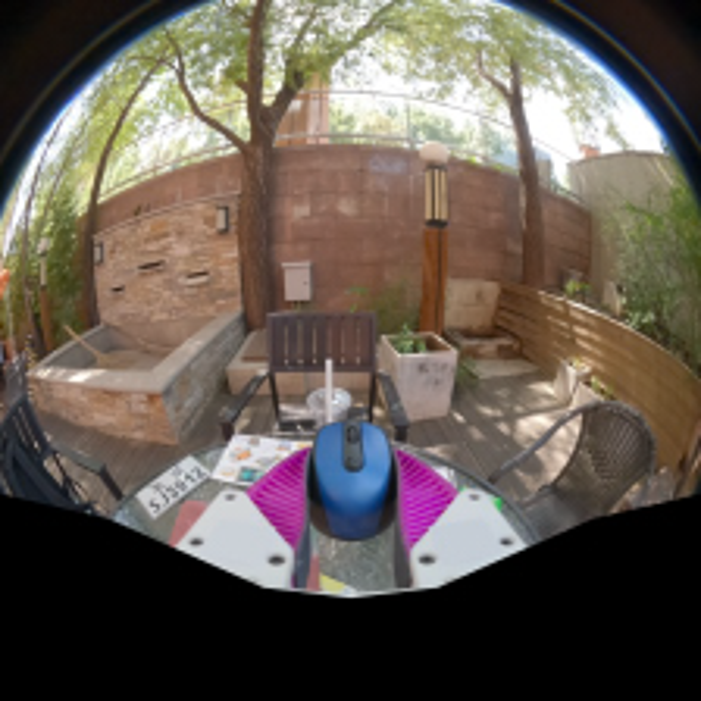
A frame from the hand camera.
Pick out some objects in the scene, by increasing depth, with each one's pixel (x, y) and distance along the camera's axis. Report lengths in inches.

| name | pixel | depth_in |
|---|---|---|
| white number card | [186, 474] | 17.5 |
| dark wooden armchair | [298, 342] | 46.1 |
| wooden lamp post | [433, 154] | 66.4 |
| white planter box | [424, 383] | 67.8 |
| gray utility box | [298, 286] | 120.7 |

